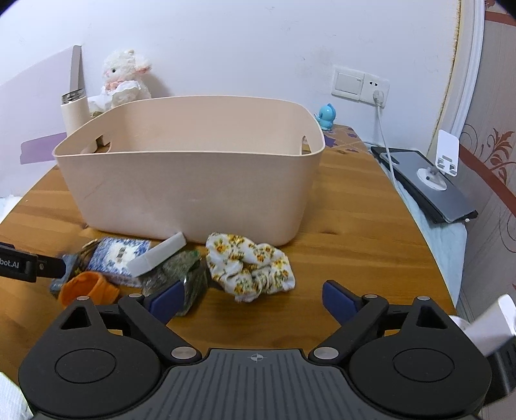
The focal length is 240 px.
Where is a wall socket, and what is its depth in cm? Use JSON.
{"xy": [361, 84], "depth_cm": 53.9}
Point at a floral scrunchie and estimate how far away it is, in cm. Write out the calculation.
Pixel: (251, 268)
Endpoints: (241, 236), (258, 297)
Span in pixels = sqrt((258 - 241)**2 + (297 - 236)**2) = 63 px
Actual span ~ 5.6 cm
Depth = focal length * actual span / span in pixels = 240 * 5.6 / 63 = 21.3 cm
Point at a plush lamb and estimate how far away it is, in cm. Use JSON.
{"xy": [124, 77], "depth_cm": 46.0}
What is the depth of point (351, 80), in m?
0.538
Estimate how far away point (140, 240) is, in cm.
25.5
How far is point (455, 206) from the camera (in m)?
0.444
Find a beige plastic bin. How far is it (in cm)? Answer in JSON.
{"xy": [193, 181], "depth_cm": 18.9}
